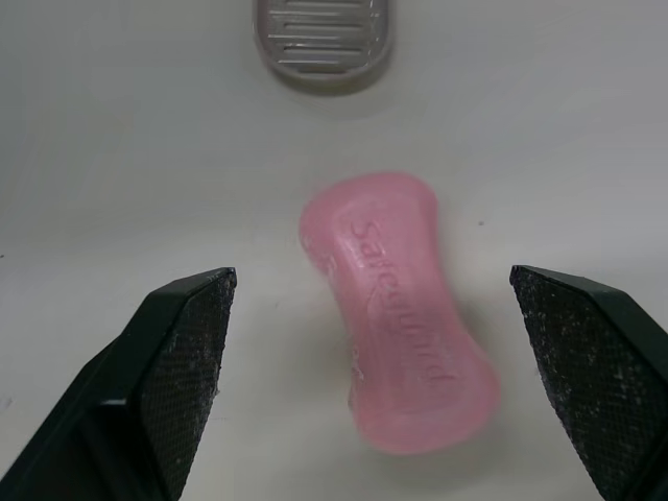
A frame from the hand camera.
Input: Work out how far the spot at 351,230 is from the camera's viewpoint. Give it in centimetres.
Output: It's about 12.6cm away.
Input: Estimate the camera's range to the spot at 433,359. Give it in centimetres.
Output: Looks like 11.6cm.
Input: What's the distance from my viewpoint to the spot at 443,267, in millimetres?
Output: Roughly 142mm.
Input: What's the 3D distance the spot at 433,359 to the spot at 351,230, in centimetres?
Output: About 4.5cm apart.
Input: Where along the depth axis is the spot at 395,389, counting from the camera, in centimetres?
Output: Around 11.2cm.
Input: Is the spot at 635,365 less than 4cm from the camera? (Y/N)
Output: N
